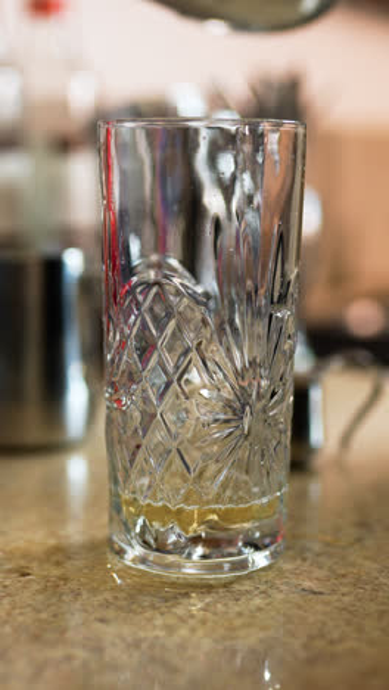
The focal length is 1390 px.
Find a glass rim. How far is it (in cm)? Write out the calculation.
Location: (201, 123)
Edges: (97, 123), (305, 124)
Size in the image = √((305 − 97)² + (124 − 123)²) = 208 px
Real size ≈ 7.0 cm
Depth = focal length × real size / size in the image = 1390 × 7.0 / 208 = 46.8 cm
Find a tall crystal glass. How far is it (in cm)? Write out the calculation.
Location: (201, 336)
Edges: (192, 575), (201, 120)
Size in the image = √((201 − 192)² + (575 − 120)²) = 455 px
Real size ≈ 15.7 cm
Depth = focal length × real size / size in the image = 1390 × 15.7 / 455 = 48.0 cm
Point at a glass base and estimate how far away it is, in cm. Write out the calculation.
Location: (202, 550)
Edges: (114, 552), (282, 547)
Size in the image = √((282 − 114)² + (552 − 547)²) = 168 px
Real size ≈ 5.8 cm
Depth = focal length × real size / size in the image = 1390 × 5.8 / 168 = 48.0 cm
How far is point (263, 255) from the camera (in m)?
0.47
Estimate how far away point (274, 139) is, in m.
0.47
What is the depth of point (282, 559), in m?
0.50
